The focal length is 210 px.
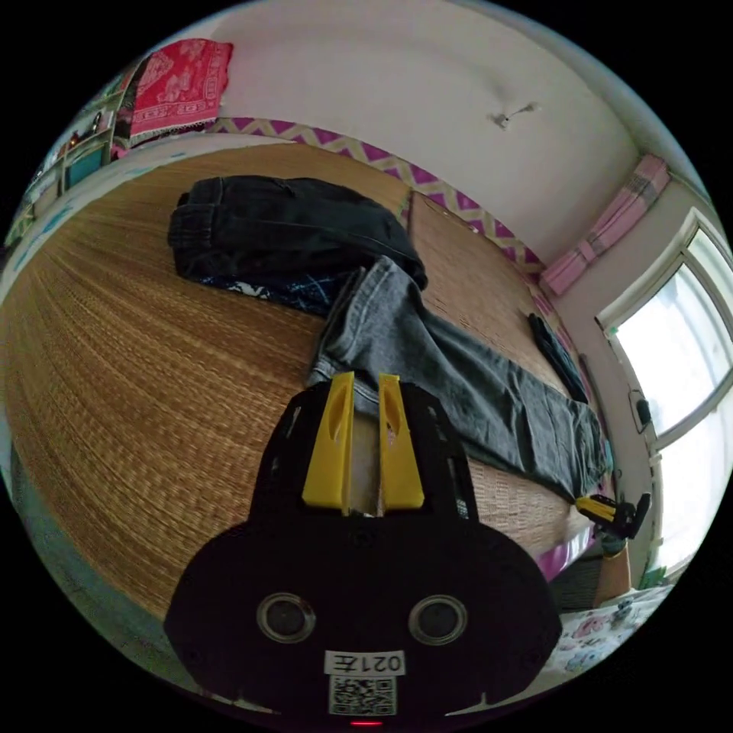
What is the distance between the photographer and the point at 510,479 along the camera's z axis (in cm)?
30.5

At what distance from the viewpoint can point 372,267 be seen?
11.26 inches

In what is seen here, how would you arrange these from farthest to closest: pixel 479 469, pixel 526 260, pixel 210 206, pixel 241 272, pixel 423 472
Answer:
pixel 526 260, pixel 479 469, pixel 241 272, pixel 210 206, pixel 423 472

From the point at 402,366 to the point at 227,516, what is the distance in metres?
0.267

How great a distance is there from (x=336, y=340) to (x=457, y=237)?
1078 millimetres

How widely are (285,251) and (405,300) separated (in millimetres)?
193

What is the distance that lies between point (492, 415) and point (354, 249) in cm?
35.5

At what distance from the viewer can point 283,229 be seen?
0.215 m

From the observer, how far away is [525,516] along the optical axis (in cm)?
27.7

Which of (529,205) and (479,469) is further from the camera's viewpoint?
(529,205)

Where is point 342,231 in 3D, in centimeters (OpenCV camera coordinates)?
(-4.0, -19.3, 25.9)

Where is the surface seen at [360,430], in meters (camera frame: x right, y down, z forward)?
(-0.013, 0.066, 0.242)

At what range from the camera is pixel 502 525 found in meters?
0.249

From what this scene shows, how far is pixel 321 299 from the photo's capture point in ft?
0.873

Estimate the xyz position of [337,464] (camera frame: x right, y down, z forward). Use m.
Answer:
(-0.012, 0.033, 0.072)

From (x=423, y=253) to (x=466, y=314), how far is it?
23.8 cm

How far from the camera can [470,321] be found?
19.05 inches

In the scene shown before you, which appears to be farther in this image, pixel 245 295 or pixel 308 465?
pixel 245 295

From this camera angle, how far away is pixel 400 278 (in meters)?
0.314

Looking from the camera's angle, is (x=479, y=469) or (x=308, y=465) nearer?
(x=308, y=465)

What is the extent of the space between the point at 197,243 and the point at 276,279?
0.110 m

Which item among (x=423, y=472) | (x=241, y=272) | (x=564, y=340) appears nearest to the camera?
(x=423, y=472)

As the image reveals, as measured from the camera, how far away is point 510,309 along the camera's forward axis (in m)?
0.710
